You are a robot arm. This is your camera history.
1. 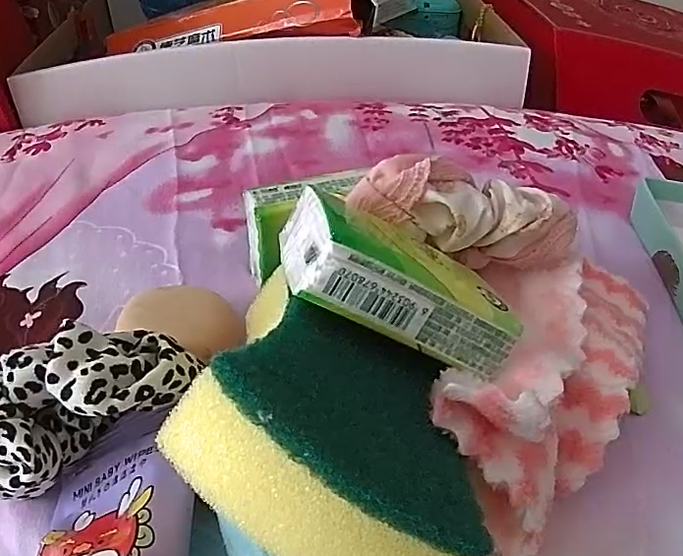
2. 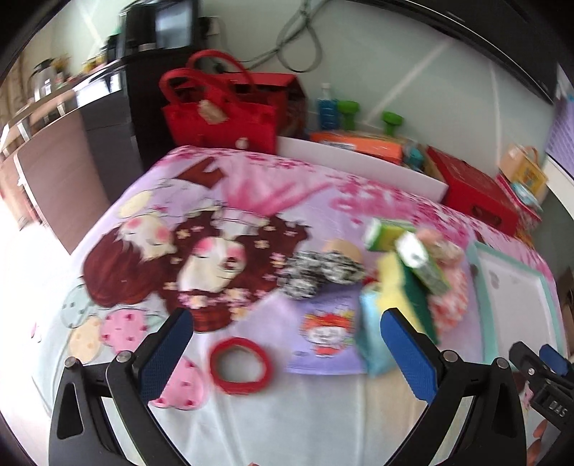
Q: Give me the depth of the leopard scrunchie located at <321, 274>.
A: 7.9 inches
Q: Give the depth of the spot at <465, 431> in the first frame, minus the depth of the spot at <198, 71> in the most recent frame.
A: -3.8 inches
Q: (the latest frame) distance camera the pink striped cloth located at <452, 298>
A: 7.2 inches
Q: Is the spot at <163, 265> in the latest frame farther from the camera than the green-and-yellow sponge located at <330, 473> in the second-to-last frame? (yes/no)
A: Yes
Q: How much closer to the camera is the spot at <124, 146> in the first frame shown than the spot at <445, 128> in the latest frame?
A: 6.0 inches
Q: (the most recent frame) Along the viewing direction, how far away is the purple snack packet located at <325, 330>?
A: 7.0 inches
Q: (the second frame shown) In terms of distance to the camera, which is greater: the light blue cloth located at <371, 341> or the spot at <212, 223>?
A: The spot at <212, 223>
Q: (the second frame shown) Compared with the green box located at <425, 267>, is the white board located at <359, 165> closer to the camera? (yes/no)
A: No
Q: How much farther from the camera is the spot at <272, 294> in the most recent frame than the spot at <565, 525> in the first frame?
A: 1.9 inches
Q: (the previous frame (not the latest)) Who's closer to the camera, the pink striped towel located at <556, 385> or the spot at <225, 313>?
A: The pink striped towel located at <556, 385>
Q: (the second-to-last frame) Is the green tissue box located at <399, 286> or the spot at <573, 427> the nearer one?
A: The green tissue box located at <399, 286>
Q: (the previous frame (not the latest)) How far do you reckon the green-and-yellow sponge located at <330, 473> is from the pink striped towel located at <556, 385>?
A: 3.3 inches
